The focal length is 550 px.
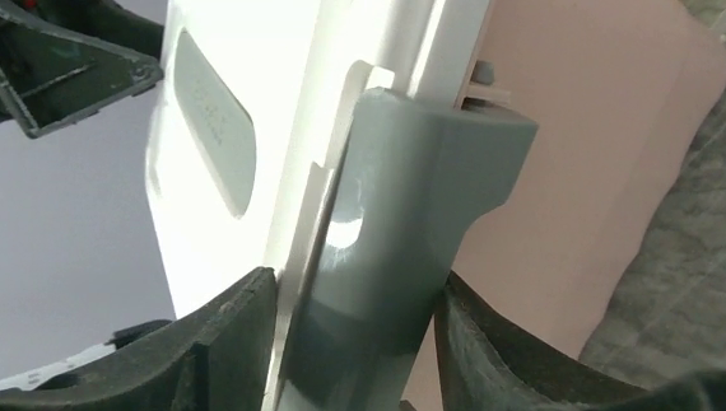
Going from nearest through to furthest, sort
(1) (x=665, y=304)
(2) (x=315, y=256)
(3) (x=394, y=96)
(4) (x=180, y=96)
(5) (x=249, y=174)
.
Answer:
1. (3) (x=394, y=96)
2. (2) (x=315, y=256)
3. (5) (x=249, y=174)
4. (1) (x=665, y=304)
5. (4) (x=180, y=96)

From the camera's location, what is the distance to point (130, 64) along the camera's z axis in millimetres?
323

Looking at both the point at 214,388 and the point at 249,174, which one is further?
the point at 249,174

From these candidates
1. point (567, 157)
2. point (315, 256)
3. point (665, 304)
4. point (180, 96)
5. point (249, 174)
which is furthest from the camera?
point (180, 96)

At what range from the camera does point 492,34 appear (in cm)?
12.9

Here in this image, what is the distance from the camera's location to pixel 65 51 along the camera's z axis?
1.051 feet

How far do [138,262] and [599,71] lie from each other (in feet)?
2.456

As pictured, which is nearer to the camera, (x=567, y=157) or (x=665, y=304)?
(x=567, y=157)

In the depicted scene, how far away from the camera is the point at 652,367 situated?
8.53 inches

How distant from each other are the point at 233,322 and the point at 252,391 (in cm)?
2.3

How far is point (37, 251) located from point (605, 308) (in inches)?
28.24

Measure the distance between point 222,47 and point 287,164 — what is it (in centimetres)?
9.2

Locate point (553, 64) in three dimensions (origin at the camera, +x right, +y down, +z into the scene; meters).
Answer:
(0.049, -0.037, 0.142)

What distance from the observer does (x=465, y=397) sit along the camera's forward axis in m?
0.092

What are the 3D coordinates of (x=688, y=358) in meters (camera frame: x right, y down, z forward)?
(0.123, 0.058, 0.205)

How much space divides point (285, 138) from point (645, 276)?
15.9 centimetres

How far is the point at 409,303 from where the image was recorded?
12.5 cm

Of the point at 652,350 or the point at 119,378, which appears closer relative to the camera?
the point at 119,378

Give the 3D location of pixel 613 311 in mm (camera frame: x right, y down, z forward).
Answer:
(107, 45, 233)

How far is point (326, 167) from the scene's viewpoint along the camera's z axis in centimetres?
12.8

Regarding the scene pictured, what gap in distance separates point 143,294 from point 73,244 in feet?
0.402

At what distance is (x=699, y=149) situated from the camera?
20.4cm

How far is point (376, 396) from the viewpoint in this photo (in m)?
0.134
